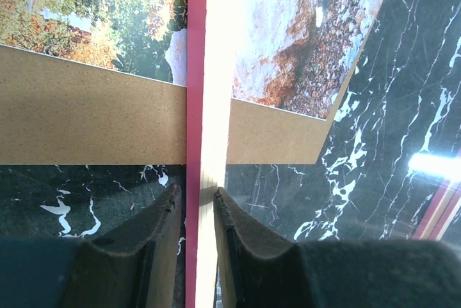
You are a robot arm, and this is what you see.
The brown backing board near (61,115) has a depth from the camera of 4.8 in.
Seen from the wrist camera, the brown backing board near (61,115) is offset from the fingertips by 2.3 in left.
